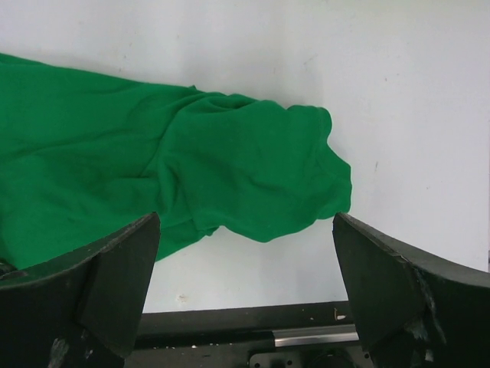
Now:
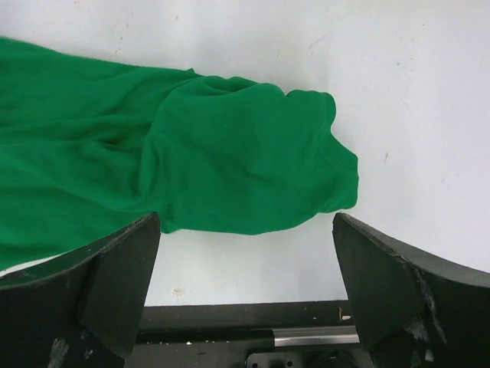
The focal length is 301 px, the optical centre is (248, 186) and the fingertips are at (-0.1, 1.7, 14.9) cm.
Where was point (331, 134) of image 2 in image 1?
[328, 145]
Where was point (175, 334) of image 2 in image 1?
[180, 338]
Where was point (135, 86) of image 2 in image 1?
[142, 101]
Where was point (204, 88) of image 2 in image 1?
[208, 106]
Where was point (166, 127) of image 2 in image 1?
[178, 145]
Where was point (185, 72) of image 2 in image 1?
[188, 89]
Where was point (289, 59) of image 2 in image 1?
[285, 76]
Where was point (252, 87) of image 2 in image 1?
[253, 104]
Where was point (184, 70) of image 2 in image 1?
[187, 87]
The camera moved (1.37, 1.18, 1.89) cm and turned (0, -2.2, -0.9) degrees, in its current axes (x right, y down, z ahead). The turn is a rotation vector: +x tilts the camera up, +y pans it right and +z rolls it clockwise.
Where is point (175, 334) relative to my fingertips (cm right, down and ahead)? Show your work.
Match in image 1: (180, 338)
Lens distortion: small
With the camera's turn undone = (180, 338) rotated by (0, 2.2, 0.9) degrees = (190, 336)
Shift in x = 190 - 175 = 15 px
Pixels from centre = 190 - 248 = -58 px
Depth = (focal length * move right - pixels from centre * move ahead) / shift = (301 * 1.37 - (-58) * 1.89) / 15 = (412.37 - (-109.62)) / 15 = 521.99 / 15 = 34.8 cm
Right of the camera ~ -8.5 cm
Down from the camera ~ 17.3 cm
Offset = (right, down, depth) - fingertips = (-8.5, 17.3, 34.8) - (-0.1, 1.7, 14.9) = (-8.4, 15.6, 19.9) cm
Would the fingertips close on that exact spot? no
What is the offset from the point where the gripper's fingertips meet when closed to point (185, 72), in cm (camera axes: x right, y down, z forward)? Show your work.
Match in image 1: (188, 89)
Lens distortion: small
With the camera's turn undone = (188, 89) rotated by (0, 2.2, 0.9) degrees = (201, 89)
Shift in y = 89 - 72 = 17 px
Pixels from centre = 89 - 186 = -97 px
Depth = (focal length * move down - pixels from centre * move ahead) / shift = (301 * 1.18 - (-97) * 1.89) / 17 = (355.18 - (-183.33)) / 17 = 538.51 / 17 = 31.7 cm
Right of the camera = (x - centre x) * depth / focal length = (185 - 248) * 31.7 / 301 = -6.6 cm
Down from the camera = (y - centre y) * depth / focal length = (72 - 186) * 31.7 / 301 = -12.0 cm
Offset = (right, down, depth) - fingertips = (-6.6, -12.0, 31.7) - (-0.1, 1.7, 14.9) = (-6.5, -13.7, 16.8) cm
Would the fingertips close on that exact spot? no
